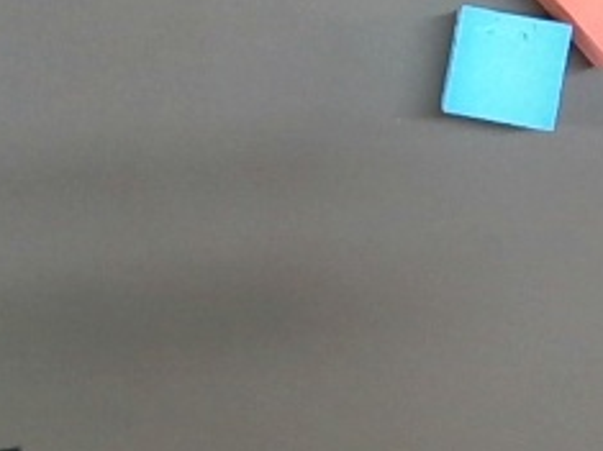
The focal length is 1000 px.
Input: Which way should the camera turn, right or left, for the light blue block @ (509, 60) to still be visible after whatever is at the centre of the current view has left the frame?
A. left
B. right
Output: B
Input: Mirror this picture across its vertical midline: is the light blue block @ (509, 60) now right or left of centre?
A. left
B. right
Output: A
